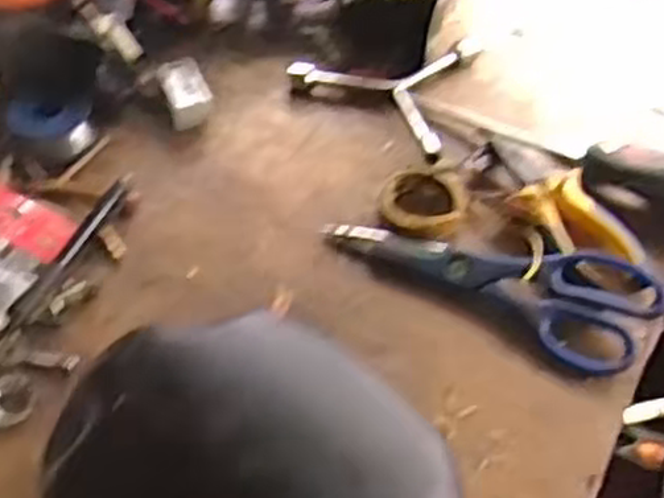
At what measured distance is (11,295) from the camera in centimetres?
56.7

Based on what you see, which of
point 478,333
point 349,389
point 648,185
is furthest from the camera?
point 648,185

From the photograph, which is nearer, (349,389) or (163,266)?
(349,389)

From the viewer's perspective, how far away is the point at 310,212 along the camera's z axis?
0.640 m

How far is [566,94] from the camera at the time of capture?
2.682 ft

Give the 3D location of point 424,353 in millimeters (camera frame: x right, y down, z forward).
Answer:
(55, 62, 563)

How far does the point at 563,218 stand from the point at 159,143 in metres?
0.283

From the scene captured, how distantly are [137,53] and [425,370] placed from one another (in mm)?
327

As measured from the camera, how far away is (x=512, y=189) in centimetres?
63.6

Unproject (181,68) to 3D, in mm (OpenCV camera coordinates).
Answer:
(-109, -131, 685)

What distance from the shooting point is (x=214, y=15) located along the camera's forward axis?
0.759m

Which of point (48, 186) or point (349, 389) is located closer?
point (349, 389)

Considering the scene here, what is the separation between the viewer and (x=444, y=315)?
0.577 m

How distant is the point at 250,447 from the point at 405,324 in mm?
260

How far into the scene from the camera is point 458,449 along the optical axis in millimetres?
521

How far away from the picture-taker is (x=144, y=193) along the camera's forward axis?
2.097 ft

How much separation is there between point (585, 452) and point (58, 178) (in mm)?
382

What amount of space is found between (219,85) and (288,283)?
18.8 cm

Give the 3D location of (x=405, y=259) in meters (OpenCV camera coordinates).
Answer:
(0.047, 0.007, 0.605)

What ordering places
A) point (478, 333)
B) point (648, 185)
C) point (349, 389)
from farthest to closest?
1. point (648, 185)
2. point (478, 333)
3. point (349, 389)

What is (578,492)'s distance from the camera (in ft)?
1.704

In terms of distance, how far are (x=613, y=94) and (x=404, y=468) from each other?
551 mm
